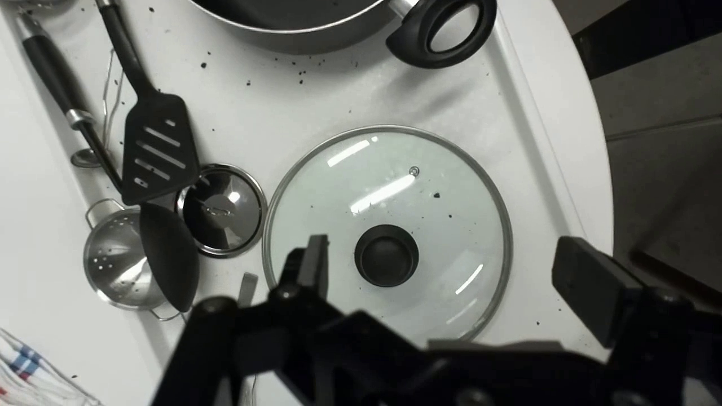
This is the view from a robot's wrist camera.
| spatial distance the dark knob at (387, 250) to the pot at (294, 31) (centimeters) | 20.3 |
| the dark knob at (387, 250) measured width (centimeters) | 5.9 |
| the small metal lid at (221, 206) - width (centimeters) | 9.1 |
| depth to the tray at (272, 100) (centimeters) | 43.3 |
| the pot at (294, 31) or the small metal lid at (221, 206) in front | pot |
